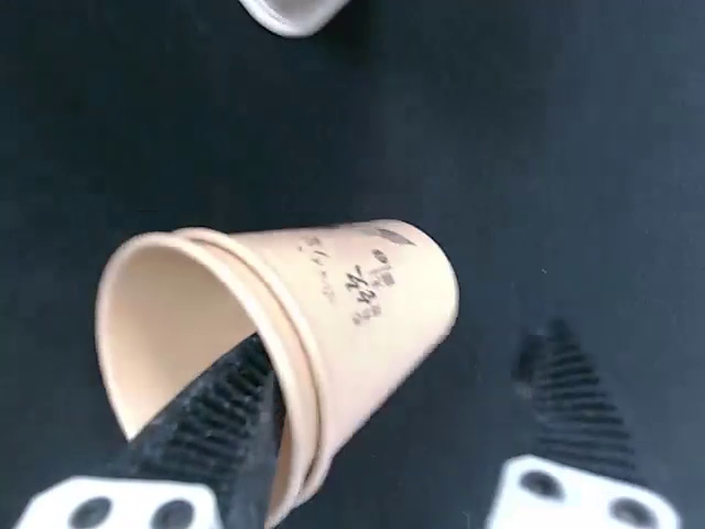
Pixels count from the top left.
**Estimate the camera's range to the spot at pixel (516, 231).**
10.1 in.

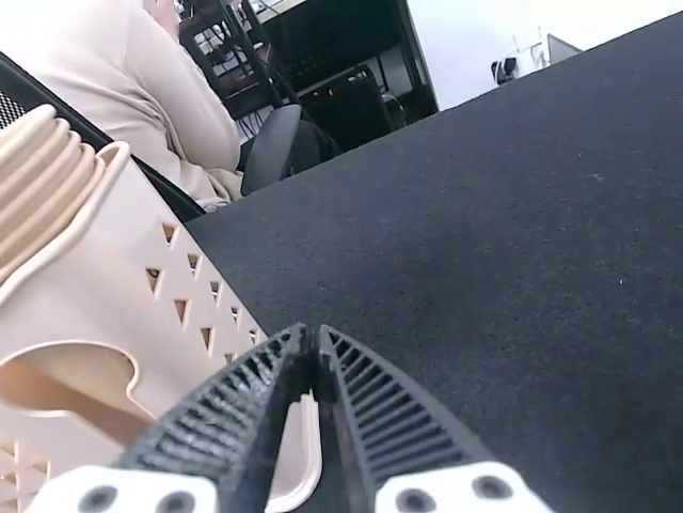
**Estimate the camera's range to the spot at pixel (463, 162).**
13.1 in.

